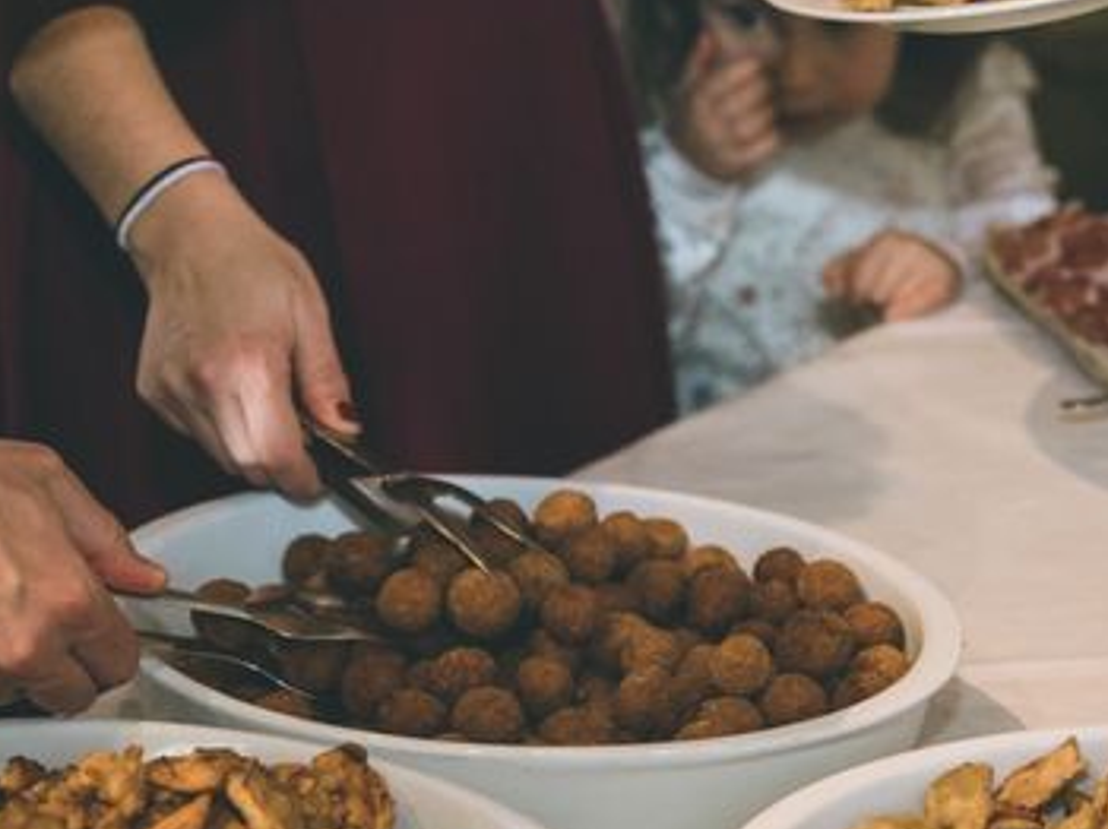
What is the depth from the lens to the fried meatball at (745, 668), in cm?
116.1
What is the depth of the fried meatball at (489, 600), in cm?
120.9
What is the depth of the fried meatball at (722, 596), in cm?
123.8
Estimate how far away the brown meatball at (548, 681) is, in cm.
117.3
